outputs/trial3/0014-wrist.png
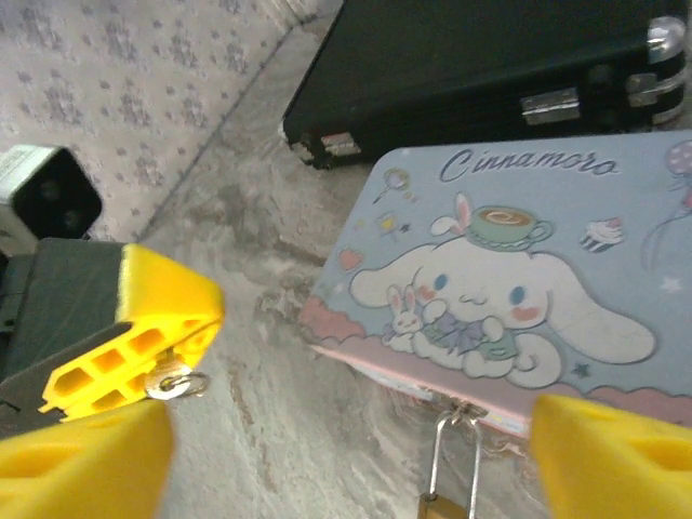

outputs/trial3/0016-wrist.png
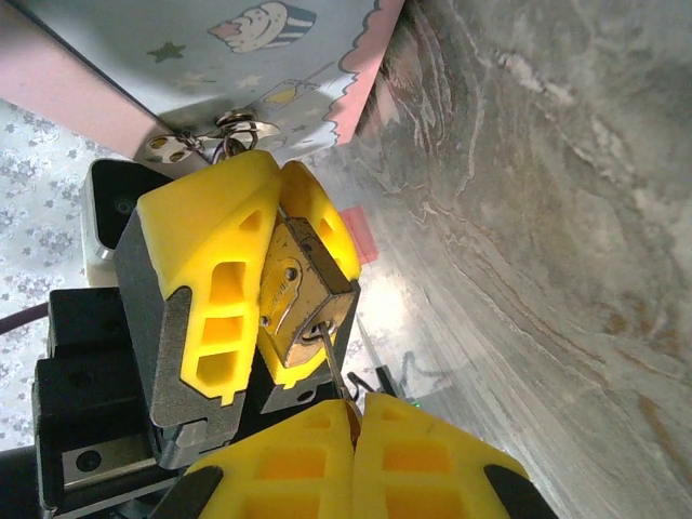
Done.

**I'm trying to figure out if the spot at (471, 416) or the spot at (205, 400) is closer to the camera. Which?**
The spot at (205, 400).

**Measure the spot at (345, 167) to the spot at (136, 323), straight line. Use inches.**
7 in.

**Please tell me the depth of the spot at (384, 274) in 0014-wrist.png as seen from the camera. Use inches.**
8 in.

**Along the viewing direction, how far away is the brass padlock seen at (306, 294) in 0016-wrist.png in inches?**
4 in.

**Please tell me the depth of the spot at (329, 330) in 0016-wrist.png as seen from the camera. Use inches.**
4 in.

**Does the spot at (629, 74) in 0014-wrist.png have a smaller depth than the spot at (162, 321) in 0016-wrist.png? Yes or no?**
No.

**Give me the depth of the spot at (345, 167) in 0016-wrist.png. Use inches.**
11 in.

